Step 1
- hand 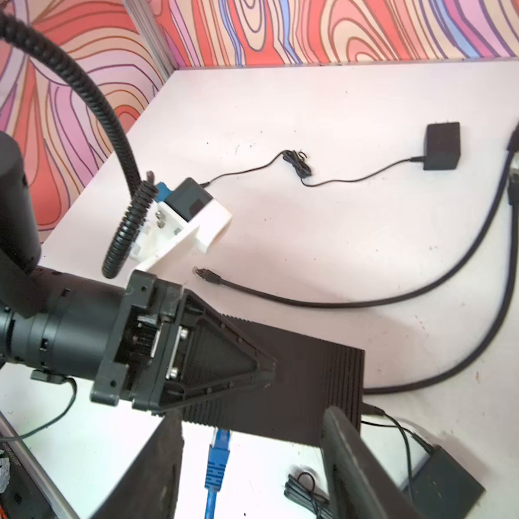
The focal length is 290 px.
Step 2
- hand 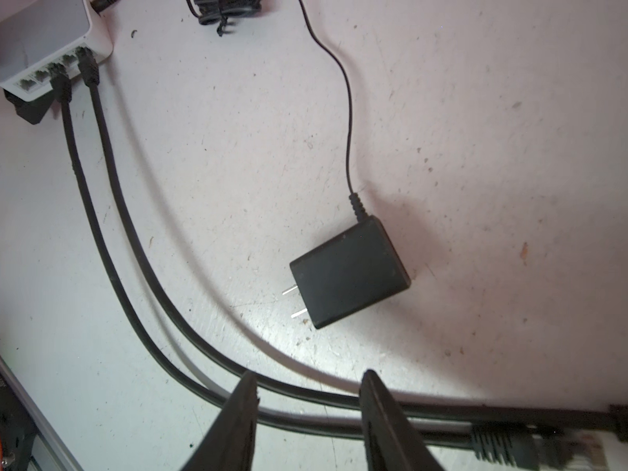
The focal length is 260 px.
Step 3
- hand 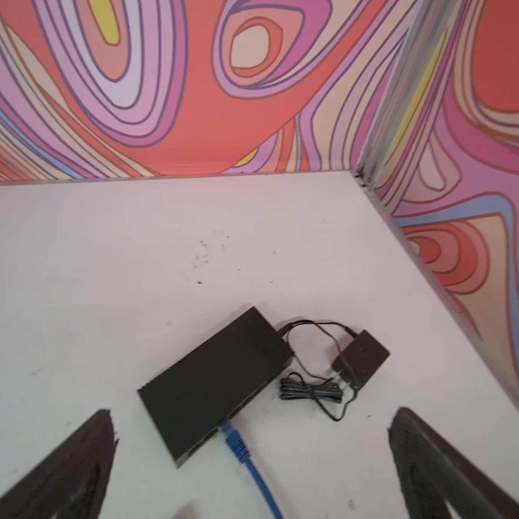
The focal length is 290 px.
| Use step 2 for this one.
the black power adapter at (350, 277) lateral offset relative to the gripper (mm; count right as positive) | 23 |
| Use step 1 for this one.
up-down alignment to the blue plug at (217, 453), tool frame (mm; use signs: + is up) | -100 |
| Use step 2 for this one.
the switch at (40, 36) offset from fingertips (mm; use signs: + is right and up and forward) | -240, 132, 235 |
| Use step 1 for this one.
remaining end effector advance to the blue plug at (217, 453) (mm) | 52 |
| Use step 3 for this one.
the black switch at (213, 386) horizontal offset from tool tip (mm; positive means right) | -29 |
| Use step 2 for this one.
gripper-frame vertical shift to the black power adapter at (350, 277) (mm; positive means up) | 15 |
